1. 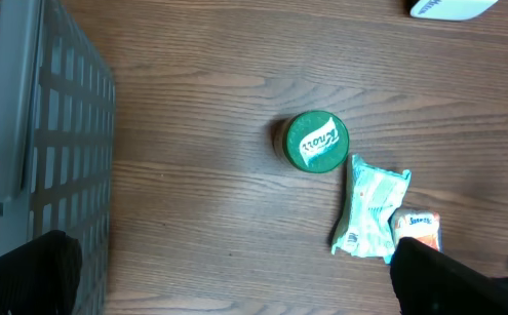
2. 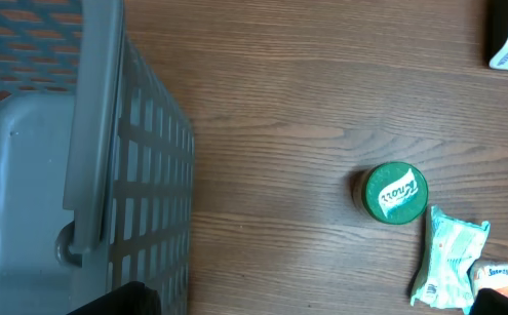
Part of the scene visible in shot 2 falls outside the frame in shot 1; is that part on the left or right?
left

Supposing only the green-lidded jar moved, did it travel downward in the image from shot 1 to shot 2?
yes

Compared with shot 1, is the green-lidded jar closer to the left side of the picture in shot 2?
no

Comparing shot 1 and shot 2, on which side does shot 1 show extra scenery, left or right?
right

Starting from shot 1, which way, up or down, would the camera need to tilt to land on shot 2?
up

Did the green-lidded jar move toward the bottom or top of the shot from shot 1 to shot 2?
bottom

